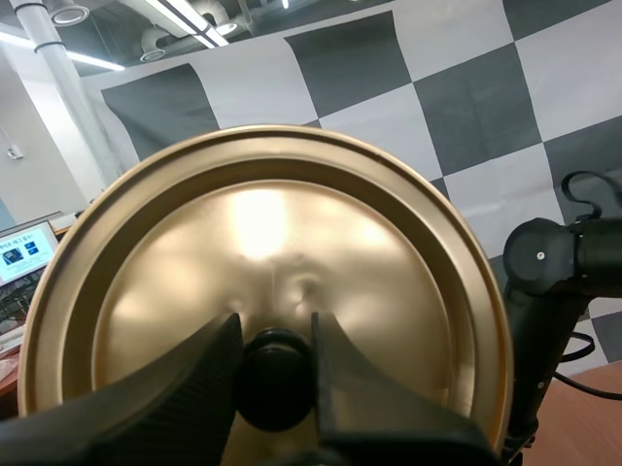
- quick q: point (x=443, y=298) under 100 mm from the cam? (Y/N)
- N
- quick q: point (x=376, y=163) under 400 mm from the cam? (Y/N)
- Y
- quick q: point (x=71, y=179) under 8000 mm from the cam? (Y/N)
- Y
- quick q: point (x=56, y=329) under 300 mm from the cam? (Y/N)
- Y
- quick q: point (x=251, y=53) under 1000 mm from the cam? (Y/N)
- Y
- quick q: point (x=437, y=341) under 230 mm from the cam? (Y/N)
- Y
